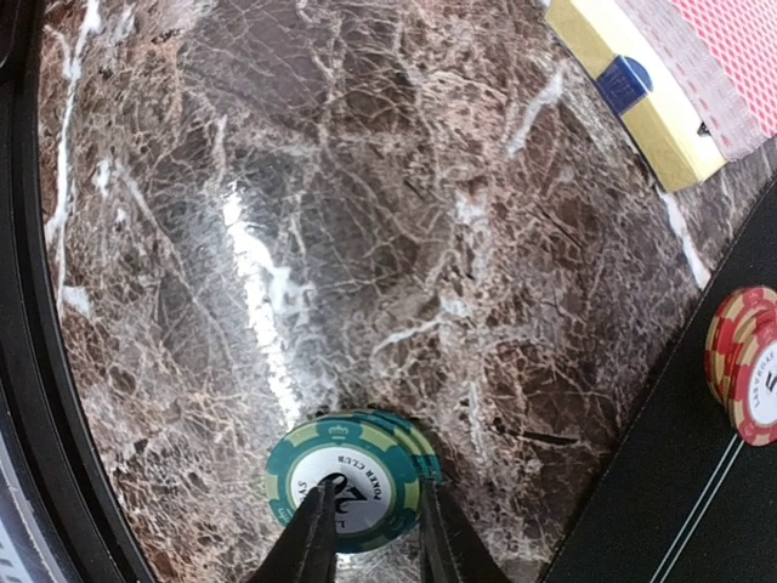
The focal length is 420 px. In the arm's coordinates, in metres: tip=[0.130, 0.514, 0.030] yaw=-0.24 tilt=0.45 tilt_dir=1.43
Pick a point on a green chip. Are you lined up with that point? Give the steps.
Green chip: at (346, 450)
Going straight down, the gripper lands at: (378, 503)
Gap right in the image ≈ -0.007 m
Gap up in the image ≈ 0.016 m
Image right, in the arm's axes = (cos(yaw), sin(yaw)) = (cos(-0.24), sin(-0.24)) = (0.971, -0.238)
Image up, in the arm's axes = (-sin(yaw), cos(yaw)) = (0.238, 0.971)
Move = gap right × image right + gap up × image up = -0.007 × (0.971, -0.238) + 0.016 × (0.238, 0.971) = (-0.003, 0.017) m
Target = tip + move = (0.130, 0.514) + (-0.003, 0.017) = (0.127, 0.531) m
Length of the move = √((-0.003)² + 0.017²) = 0.017 m
Lined up (within 0.02 m)? 0.017 < 0.02, so yes
